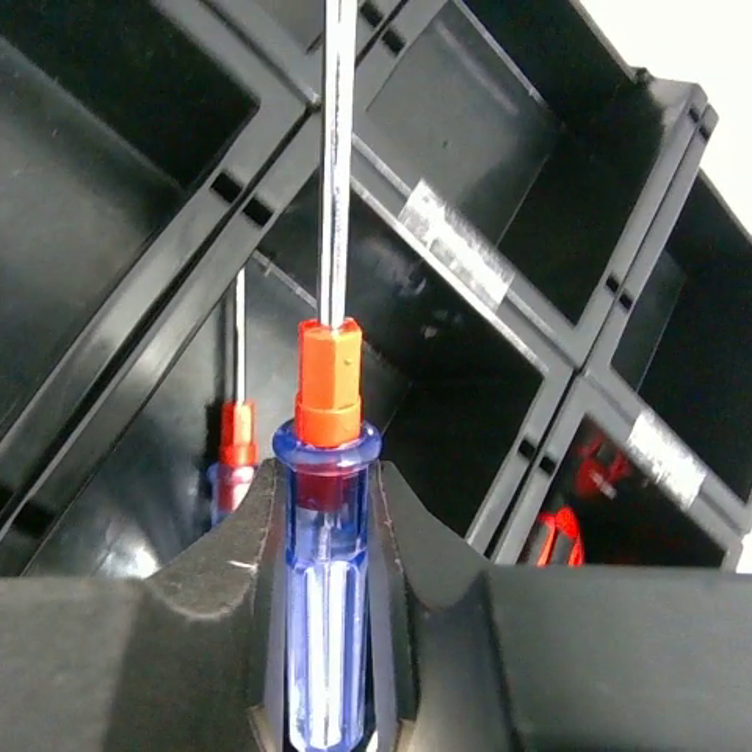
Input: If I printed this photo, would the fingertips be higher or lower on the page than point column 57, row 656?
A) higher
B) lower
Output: A
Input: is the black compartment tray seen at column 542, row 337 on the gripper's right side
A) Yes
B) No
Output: A
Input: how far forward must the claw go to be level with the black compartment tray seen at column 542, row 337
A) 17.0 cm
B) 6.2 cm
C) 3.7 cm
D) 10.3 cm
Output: B
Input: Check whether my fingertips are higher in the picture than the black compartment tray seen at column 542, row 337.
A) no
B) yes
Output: A
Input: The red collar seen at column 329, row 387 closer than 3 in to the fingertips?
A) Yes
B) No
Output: A
